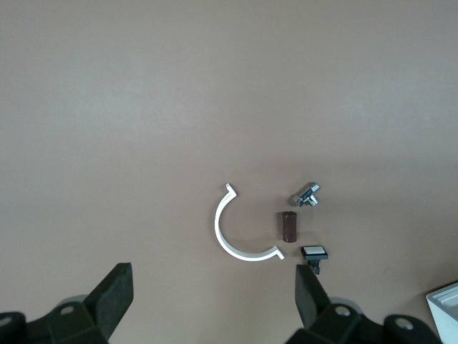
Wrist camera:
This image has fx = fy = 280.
What is the forward (approach-axis) distance from the jaw tips to the curved white clip in cm?
=> 41.9 cm
How far do the fingertips need to slide left or right to match up with the curved white clip in cm?
=> right by 5.2 cm
